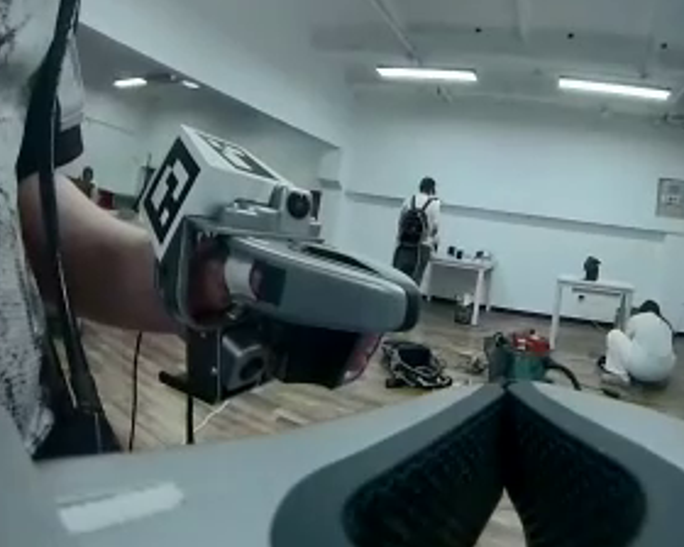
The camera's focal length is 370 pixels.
Who's farther from the camera here, pixel <462, 299> or the vacuum cleaner near <519, 357>? Tell me briefly.
Answer:
I think pixel <462, 299>.
Please estimate how far pixel <277, 362> lies from the vacuum cleaner near <519, 357>. Measure in feet. Tell me briefly.
Answer:
Approximately 8 ft.
Does pixel <291, 62> sit beyond the 20 ft mark from the camera?
Answer:
no
Range to pixel <340, 47> in feet? Tell me briefly.
Answer:
Somewhere near 15 ft.
Along the viewing direction, how far away is pixel <677, 360> in feet? Tell me briefly.
Answer:
Around 9 ft.
